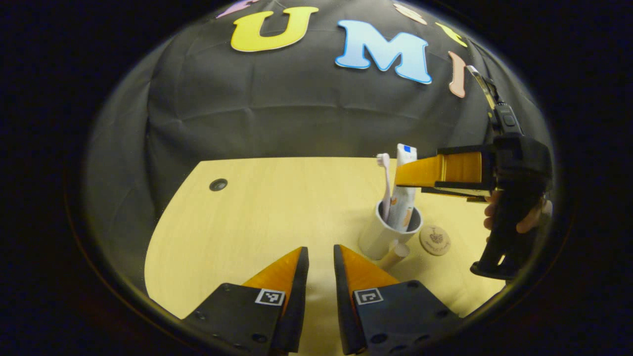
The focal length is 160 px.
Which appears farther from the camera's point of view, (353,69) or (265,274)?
(353,69)

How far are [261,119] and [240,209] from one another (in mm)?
334

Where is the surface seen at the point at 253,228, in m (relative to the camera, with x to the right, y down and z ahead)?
(-0.127, 0.113, 0.287)

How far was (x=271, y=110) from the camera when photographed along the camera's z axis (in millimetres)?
444

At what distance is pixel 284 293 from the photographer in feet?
0.216

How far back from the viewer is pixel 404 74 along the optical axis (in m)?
0.357

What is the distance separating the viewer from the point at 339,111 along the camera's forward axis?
455mm

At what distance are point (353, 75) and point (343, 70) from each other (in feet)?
0.122

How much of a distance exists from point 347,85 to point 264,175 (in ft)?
1.346

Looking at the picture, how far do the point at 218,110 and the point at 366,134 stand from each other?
0.534 metres

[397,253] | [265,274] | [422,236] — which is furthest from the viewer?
[422,236]

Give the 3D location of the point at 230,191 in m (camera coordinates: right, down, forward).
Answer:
(-0.232, 0.035, 0.376)

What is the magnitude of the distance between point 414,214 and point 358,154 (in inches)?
14.01

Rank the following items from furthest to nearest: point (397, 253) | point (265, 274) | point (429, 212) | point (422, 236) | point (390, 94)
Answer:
point (390, 94), point (429, 212), point (422, 236), point (397, 253), point (265, 274)

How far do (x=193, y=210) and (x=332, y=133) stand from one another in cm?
49.3

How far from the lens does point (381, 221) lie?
0.206 meters

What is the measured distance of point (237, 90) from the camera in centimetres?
39.0

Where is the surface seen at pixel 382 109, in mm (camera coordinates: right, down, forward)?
(220, -268, 445)

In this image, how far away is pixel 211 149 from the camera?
505 mm

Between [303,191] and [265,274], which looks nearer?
[265,274]

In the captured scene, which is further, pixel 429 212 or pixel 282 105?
pixel 282 105

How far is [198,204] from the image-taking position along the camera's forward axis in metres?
0.320

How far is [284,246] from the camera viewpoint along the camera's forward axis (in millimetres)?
261
